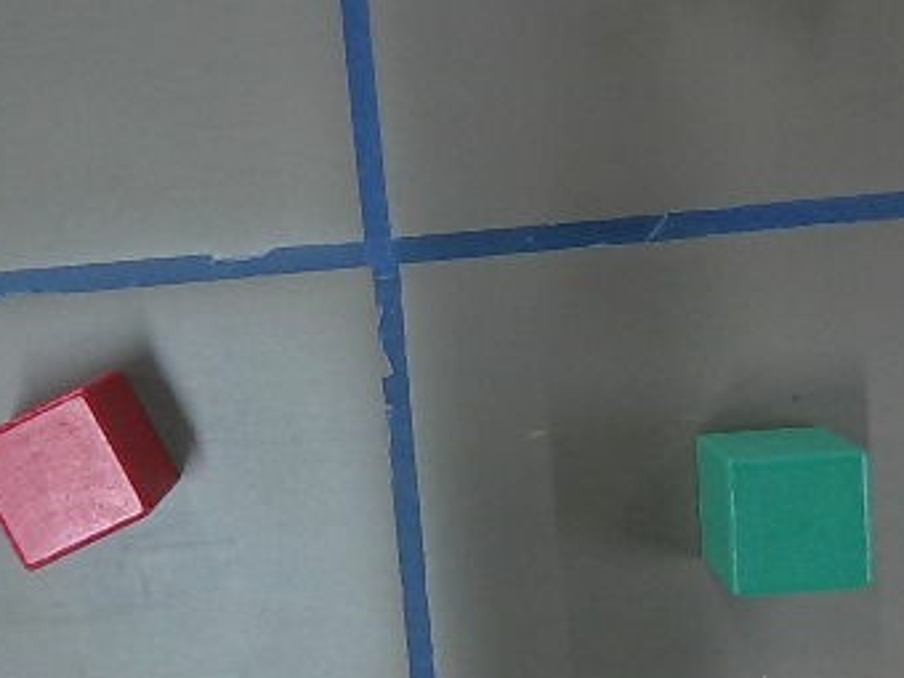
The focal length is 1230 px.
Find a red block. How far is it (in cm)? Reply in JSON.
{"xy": [78, 469], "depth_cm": 42.2}
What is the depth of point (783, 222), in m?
0.461
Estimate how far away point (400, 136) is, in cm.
45.5
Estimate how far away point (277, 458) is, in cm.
47.2
